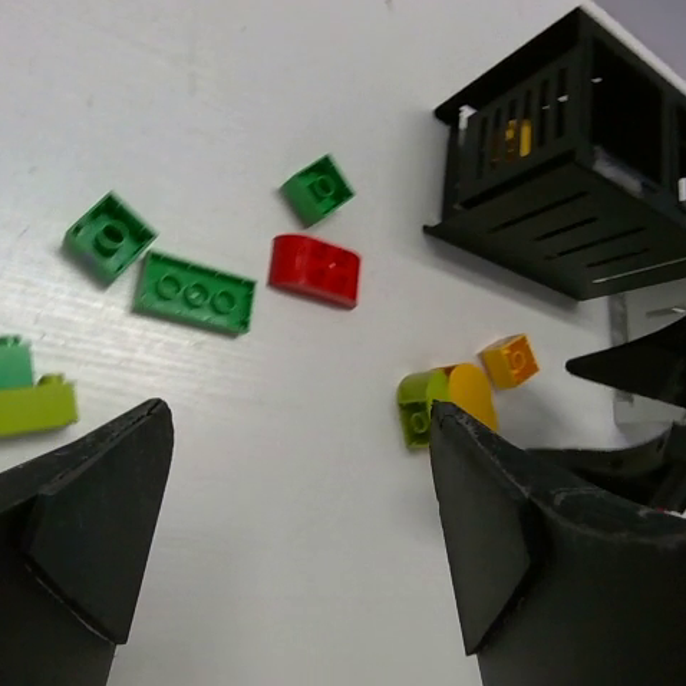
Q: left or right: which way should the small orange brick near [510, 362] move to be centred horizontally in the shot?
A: Left.
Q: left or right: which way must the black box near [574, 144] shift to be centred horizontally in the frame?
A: Left.
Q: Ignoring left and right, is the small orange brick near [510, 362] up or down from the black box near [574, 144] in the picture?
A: Down.
